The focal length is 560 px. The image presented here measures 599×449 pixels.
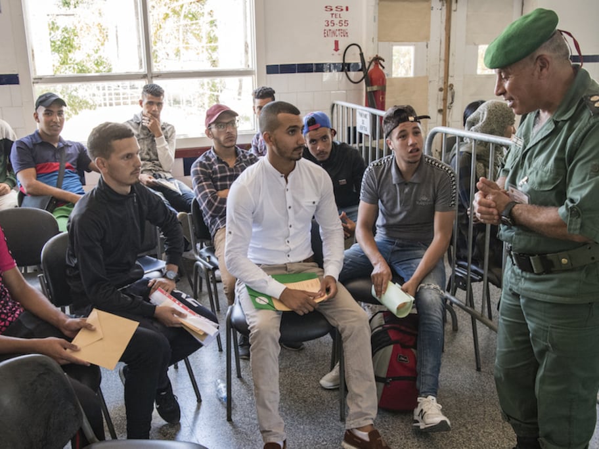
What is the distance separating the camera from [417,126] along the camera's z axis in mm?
2908

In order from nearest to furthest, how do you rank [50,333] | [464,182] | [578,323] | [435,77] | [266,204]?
[578,323]
[50,333]
[266,204]
[464,182]
[435,77]

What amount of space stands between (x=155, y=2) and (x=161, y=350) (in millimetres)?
4088

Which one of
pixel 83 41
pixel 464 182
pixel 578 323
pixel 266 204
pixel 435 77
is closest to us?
pixel 578 323

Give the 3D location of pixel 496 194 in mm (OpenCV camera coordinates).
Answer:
(641, -97, 1832)

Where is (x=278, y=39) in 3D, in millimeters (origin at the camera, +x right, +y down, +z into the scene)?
(-217, -1877, 5682)

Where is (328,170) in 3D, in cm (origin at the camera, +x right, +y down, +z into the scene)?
(18, -35, 362)

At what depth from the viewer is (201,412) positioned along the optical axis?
2.64m

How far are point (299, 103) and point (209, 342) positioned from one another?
391 centimetres

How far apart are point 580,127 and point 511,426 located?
47.7 inches

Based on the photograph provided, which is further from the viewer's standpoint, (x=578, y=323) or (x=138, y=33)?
(x=138, y=33)

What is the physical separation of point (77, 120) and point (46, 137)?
140cm

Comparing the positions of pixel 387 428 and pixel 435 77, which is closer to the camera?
pixel 387 428

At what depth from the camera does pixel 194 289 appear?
12.8 ft

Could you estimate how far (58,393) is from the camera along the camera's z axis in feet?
5.21

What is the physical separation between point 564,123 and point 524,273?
1.64 ft

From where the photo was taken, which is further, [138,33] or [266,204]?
[138,33]

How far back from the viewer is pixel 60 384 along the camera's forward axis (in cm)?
160

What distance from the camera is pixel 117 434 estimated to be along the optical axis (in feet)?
8.20

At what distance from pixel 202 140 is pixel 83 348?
3.83 meters

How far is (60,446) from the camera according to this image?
1582 millimetres

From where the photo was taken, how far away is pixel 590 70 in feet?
24.2

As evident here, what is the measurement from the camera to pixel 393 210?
2968 mm
